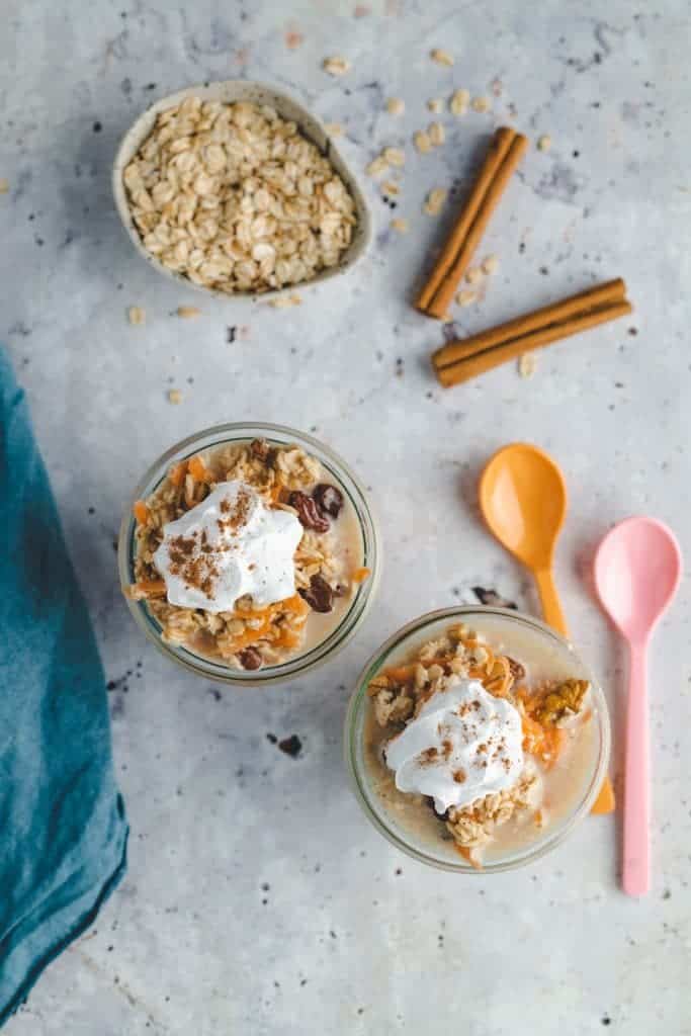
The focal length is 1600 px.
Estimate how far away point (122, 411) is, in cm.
59.9
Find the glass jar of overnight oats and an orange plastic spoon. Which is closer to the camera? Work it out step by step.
Glass jar of overnight oats: pixel (476, 739), depth ≈ 50.9 cm
Orange plastic spoon: pixel (532, 529), depth ≈ 59.4 cm
Comparison: 50.9 < 59.4
Answer: glass jar of overnight oats
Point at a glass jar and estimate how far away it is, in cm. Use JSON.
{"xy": [511, 634], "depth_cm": 54.5}
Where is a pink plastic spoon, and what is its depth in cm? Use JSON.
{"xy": [635, 616], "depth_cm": 59.6}
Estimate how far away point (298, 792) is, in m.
0.600
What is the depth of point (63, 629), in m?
0.582
